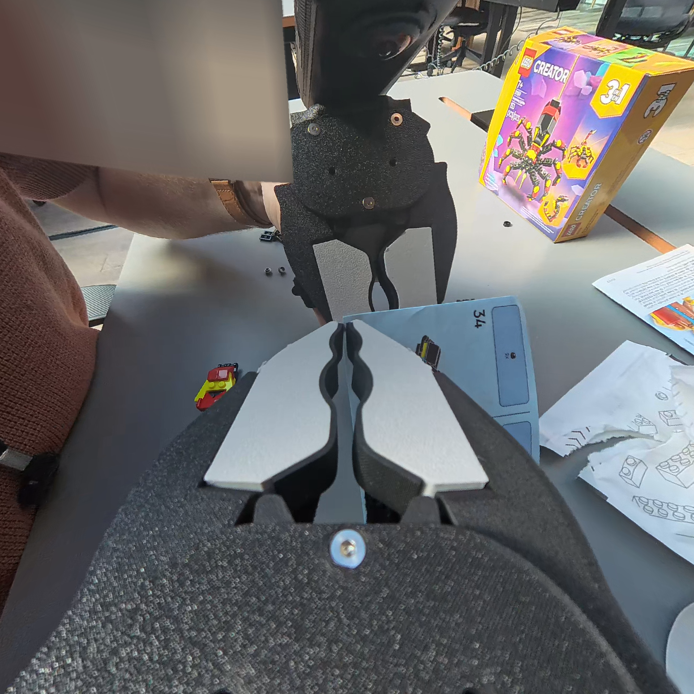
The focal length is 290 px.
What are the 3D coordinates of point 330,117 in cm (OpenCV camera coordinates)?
(-0.8, -11.0, 14.0)

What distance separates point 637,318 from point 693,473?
0.484 ft

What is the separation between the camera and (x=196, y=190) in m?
0.241

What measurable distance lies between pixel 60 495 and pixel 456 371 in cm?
28.0

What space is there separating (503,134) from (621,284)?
22.4cm

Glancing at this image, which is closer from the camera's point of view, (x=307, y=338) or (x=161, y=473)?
(x=161, y=473)

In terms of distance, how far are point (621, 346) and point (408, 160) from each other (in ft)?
0.778

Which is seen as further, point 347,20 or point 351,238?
point 351,238

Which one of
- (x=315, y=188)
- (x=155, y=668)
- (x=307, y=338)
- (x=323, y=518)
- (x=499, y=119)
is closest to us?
(x=155, y=668)

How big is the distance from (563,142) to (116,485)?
0.484m

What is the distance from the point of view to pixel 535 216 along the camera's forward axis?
0.337 metres

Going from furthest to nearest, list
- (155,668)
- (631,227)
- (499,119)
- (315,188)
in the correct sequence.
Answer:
(499,119) > (631,227) > (315,188) > (155,668)

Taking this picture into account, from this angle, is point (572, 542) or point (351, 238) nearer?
point (572, 542)

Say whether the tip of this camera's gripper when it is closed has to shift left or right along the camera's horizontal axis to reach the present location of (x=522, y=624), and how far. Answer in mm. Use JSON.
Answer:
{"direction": "right", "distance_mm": 26}

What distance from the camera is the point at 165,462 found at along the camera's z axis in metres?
0.067

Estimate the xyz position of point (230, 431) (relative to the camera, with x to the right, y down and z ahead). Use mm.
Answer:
(-30, 22, 74)

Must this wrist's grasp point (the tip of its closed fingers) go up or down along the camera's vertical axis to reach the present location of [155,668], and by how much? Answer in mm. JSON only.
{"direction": "down", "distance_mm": 52}

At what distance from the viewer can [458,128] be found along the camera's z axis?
0.529m

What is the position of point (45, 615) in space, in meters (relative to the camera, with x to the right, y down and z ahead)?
(-0.172, 0.153, 0.167)

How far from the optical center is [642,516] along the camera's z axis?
0.161m

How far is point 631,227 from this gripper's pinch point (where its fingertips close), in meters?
0.393

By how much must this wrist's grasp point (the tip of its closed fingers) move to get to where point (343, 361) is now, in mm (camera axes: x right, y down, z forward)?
(-2, 22, 108)

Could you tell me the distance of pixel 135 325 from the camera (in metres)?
0.298

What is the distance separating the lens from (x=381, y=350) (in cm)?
10.5

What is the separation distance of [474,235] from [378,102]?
0.794 feet

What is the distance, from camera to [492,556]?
4.9 cm

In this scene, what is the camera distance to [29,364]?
0.198 m
